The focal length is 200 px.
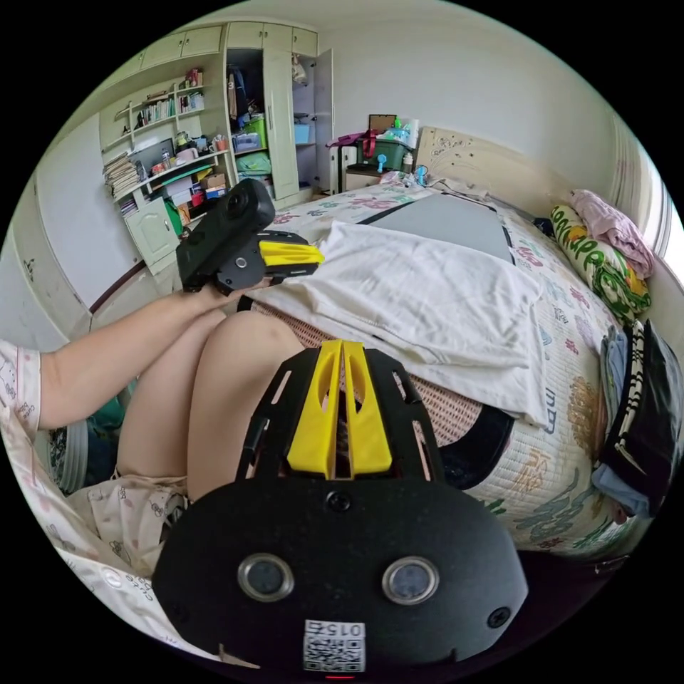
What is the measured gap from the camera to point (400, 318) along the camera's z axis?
32.6 centimetres

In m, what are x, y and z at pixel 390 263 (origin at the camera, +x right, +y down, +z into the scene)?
(0.105, -0.191, 0.408)

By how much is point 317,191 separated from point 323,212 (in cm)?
288.3

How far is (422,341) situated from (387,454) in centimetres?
26.1

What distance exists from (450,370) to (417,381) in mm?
50

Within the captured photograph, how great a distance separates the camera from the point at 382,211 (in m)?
0.734

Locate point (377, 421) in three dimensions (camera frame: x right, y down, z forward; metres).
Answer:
(0.013, 0.027, 0.072)

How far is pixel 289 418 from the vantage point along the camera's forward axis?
0.074 m

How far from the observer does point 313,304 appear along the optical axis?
341mm

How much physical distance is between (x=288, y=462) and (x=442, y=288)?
16.27 inches

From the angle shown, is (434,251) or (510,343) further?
(434,251)

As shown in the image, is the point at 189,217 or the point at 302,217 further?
the point at 189,217

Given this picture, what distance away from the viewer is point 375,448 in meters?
0.063

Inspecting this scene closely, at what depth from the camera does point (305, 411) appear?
3.03 inches

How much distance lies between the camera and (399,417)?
73 mm

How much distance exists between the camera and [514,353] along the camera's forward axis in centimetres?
26.0

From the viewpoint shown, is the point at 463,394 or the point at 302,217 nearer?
the point at 463,394

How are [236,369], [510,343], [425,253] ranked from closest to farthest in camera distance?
[236,369]
[510,343]
[425,253]

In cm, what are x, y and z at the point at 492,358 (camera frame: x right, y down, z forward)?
(23.0, 1.2, 25.9)

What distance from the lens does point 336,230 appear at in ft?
1.723

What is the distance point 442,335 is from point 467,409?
4.77 inches

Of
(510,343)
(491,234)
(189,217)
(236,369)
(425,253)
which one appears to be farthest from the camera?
(189,217)

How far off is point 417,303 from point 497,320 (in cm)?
16.7
